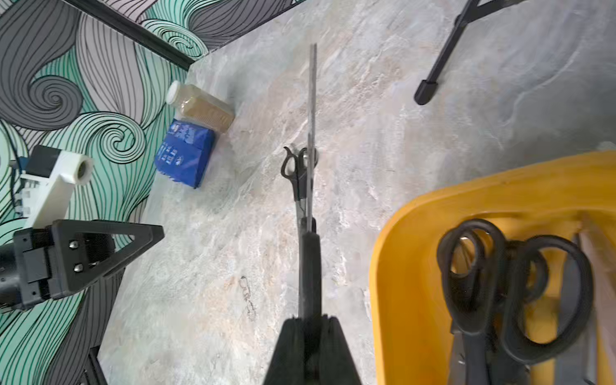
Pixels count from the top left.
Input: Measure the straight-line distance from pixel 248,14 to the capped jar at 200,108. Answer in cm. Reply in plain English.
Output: Looks like 25 centimeters.
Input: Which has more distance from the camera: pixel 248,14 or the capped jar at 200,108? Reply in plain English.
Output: My answer is pixel 248,14.
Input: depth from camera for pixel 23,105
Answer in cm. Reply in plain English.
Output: That's 56 centimeters.
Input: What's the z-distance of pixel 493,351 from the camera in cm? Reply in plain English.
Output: Depth: 16 centimeters.
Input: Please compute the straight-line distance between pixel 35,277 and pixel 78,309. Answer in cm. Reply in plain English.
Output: I'd say 50 centimeters.
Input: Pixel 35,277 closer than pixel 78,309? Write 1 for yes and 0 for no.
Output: 1
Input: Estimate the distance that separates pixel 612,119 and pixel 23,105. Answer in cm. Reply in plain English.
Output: About 88 centimeters apart.
